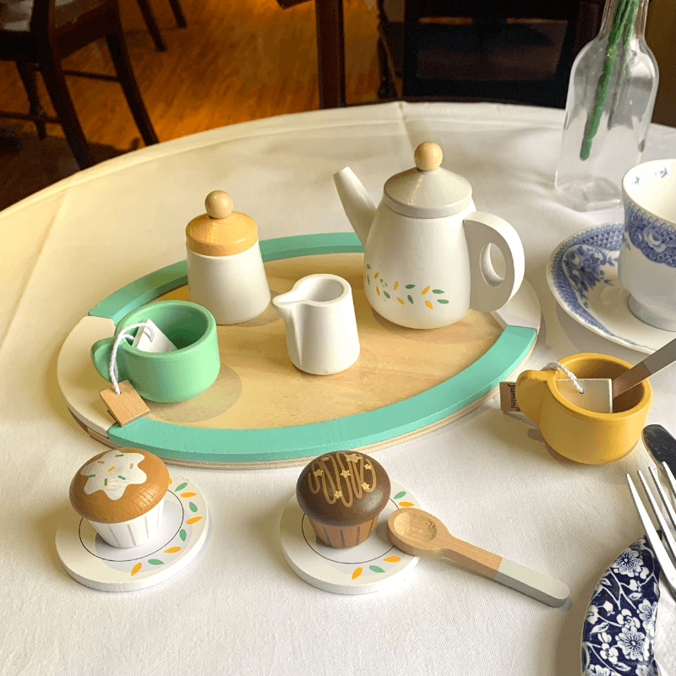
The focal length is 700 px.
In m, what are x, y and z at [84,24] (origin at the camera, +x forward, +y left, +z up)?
(1.96, 0.71, 0.88)

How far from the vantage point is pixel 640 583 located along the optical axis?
1.62ft

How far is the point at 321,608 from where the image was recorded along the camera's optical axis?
50 centimetres

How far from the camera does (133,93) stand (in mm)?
2285

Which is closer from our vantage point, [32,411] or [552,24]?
[32,411]

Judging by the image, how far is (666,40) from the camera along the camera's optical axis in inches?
77.4

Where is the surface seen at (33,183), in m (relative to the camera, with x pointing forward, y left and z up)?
(2.44, 1.06, 0.54)

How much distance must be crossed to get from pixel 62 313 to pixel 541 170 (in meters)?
0.70

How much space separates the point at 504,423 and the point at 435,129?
2.14 ft

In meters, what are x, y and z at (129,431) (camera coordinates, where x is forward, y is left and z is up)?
(0.62, 0.18, -0.08)

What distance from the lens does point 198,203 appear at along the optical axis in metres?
1.00

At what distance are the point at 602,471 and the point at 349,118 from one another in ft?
2.54

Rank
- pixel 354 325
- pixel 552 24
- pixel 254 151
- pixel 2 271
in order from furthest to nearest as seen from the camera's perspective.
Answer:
pixel 552 24 → pixel 254 151 → pixel 2 271 → pixel 354 325

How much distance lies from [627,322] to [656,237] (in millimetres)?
117

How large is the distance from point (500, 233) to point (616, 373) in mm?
159

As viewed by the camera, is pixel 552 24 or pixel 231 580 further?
pixel 552 24

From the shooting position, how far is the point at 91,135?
9.00 feet

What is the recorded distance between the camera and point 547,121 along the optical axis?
45.1 inches

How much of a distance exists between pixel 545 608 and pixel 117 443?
0.38 m

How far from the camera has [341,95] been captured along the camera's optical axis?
1.47 meters

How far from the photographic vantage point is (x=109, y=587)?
0.51 meters

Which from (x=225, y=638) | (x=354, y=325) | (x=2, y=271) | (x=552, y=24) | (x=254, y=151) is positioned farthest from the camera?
(x=552, y=24)

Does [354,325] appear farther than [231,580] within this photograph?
Yes
